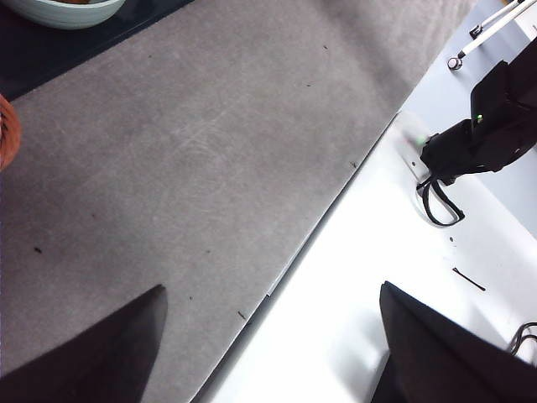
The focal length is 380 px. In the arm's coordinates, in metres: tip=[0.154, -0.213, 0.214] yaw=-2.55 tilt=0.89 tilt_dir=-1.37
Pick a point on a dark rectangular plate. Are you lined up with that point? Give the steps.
Dark rectangular plate: pixel (36, 52)
Spot straight below the gripper: (164, 345)
Error right in the image ≈ -0.130 m
Error up in the image ≈ 0.212 m
Image right, in the arm's axes = (cos(yaw), sin(yaw)) = (cos(-2.55), sin(-2.55)) = (-0.830, -0.558)
Image up, in the arm's axes = (-sin(yaw), cos(yaw)) = (0.558, -0.830)
Move = error right * image right + error up * image up = -0.130 * (-0.830, -0.558) + 0.212 * (0.558, -0.830) = (0.226, -0.103) m
Goal = tip + move = (0.154, -0.213) + (0.226, -0.103) = (0.380, -0.316) m
Length of the move = sqrt(0.226^2 + (-0.103)^2) = 0.248 m
Lined up (within 0.02 m)? 0.248 >= 0.02, so no
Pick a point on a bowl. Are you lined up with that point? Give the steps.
Bowl: pixel (64, 16)
Spot straight below the gripper: (164, 345)
Error right in the image ≈ -0.111 m
Error up in the image ≈ 0.218 m
Image right, in the arm's axes = (cos(yaw), sin(yaw)) = (cos(-2.55), sin(-2.55)) = (-0.830, -0.558)
Image up, in the arm's axes = (-sin(yaw), cos(yaw)) = (0.558, -0.830)
Move = error right * image right + error up * image up = -0.111 * (-0.830, -0.558) + 0.218 * (0.558, -0.830) = (0.214, -0.119) m
Goal = tip + move = (0.154, -0.213) + (0.214, -0.119) = (0.368, -0.332) m
Length of the move = sqrt(0.214^2 + (-0.119)^2) = 0.245 m
Lined up (within 0.02 m)? 0.245 >= 0.02, so no
